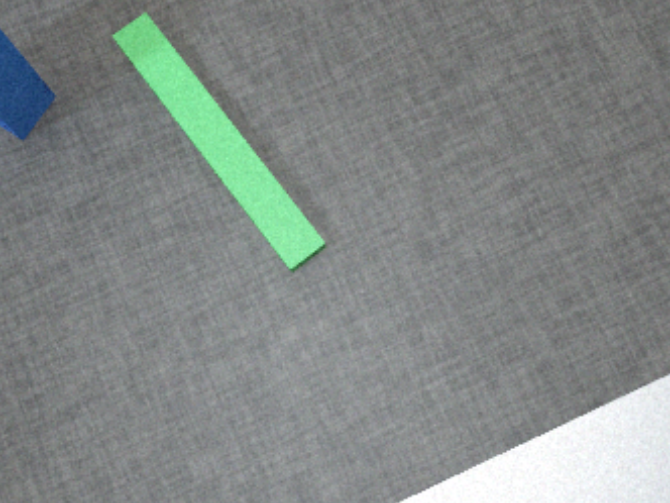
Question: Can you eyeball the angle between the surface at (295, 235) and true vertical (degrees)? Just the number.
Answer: 90

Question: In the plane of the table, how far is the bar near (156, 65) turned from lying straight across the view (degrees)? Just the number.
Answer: 53

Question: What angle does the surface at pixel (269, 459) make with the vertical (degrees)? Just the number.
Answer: 90

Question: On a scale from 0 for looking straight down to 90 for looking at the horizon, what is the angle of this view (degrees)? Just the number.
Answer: 12

